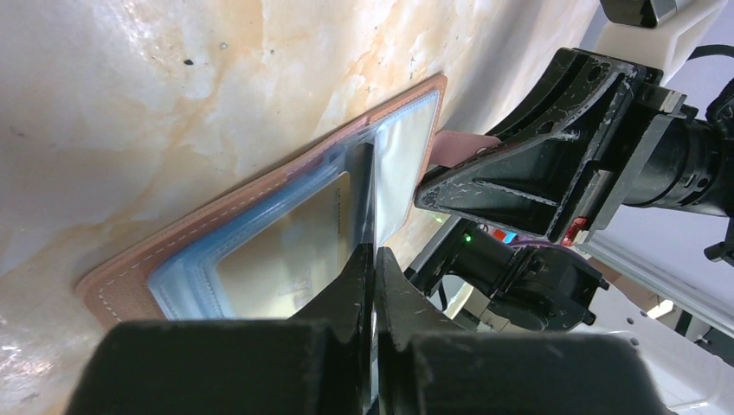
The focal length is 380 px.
Query: Tell me whether the surface at [227, 143] is closer to the camera than the surface at [602, 260]. Reply YES or NO.
Result: YES
Query: how far the surface at [710, 300] from the surface at [437, 165]
[centimeters]
Result: 72.8 centimeters
Query: Depth to the surface at [46, 33], please. [centimeters]
Result: 5.5 centimeters
Query: how far is it the surface at [46, 33] to the surface at [227, 143]
[centimeters]
Result: 4.2 centimeters
Query: Which has the larger depth value, the surface at [437, 165] or the surface at [710, 300]?
Result: The surface at [710, 300]
Query: What's the depth of the surface at [441, 160] in this frame (centimeters)?
Result: 21.8 centimeters
Query: How far would I have to move to get from the surface at [518, 176] to the surface at [441, 160] in a straight line (centimeters)?
Result: 4.5 centimeters
Query: How far from the camera would you say the surface at [518, 176] is (centimeters)?
Result: 21.4 centimeters
